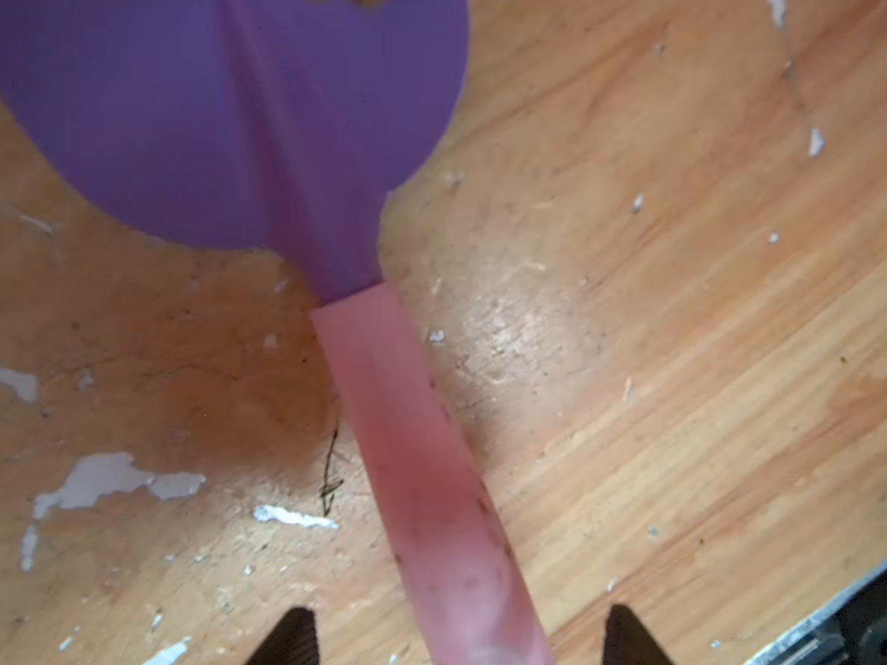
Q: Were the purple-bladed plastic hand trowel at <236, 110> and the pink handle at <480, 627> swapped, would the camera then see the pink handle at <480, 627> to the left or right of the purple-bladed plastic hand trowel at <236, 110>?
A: Left.
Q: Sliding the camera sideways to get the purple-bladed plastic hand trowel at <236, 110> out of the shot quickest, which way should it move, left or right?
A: Right.
